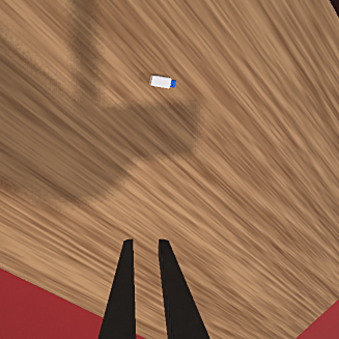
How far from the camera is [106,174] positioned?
1.161 ft

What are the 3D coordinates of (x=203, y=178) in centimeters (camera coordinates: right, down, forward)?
(4.3, 1.2, 40.9)

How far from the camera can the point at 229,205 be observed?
0.443 meters

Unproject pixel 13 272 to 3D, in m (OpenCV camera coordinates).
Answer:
(-0.199, 0.131, 0.358)

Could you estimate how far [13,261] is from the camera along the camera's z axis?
0.352 meters

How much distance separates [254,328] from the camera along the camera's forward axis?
57.8cm

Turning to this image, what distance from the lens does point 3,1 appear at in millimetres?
250

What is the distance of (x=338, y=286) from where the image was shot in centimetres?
61.6

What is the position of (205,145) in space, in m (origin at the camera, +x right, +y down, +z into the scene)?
(0.044, -0.031, 0.390)

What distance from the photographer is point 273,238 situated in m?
0.503

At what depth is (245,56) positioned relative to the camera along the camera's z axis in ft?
1.189

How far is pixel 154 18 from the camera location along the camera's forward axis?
1.005 feet
